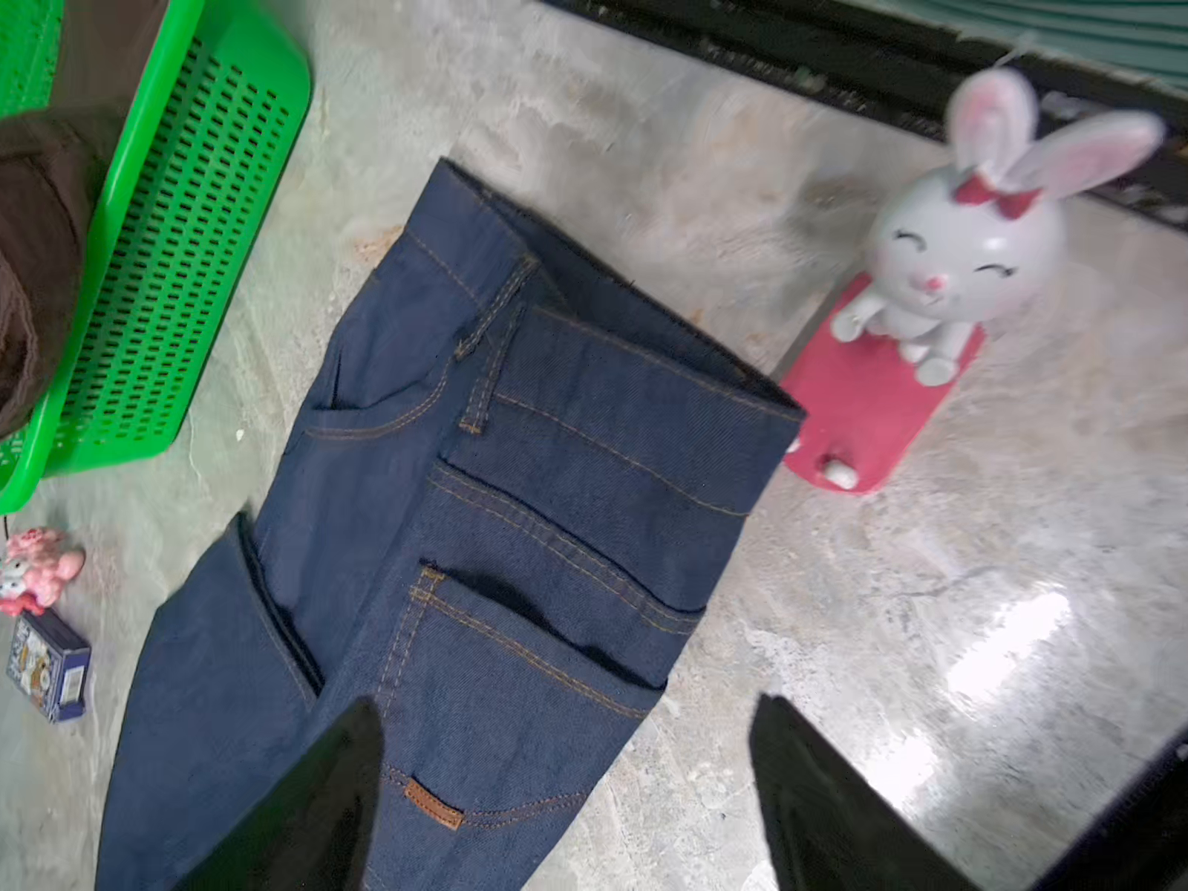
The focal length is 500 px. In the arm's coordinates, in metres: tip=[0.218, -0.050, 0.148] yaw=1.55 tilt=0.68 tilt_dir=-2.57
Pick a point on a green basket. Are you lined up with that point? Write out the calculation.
Green basket: at (155, 255)
Going straight down, the gripper lands at: (678, 597)
Offset right in the image ~ -0.300 m
Offset up in the image ~ 0.172 m
Image right, in the arm's axes = (cos(yaw), sin(yaw)) = (cos(1.55), sin(1.55)) = (0.021, 1.000)
Image up, in the arm's axes = (-sin(yaw), cos(yaw)) = (-1.000, 0.021)
Move = offset right * image right + offset up * image up = -0.300 * (0.021, 1.000) + 0.172 * (-1.000, 0.021) = (-0.178, -0.296) m
New position = tip + move = (0.218, -0.050) + (-0.178, -0.296) = (0.040, -0.346) m
Length of the move = sqrt((-0.178)**2 + (-0.296)**2) = 0.345 m
Lined up (within 0.02 m)? 0.345 >= 0.02, so no
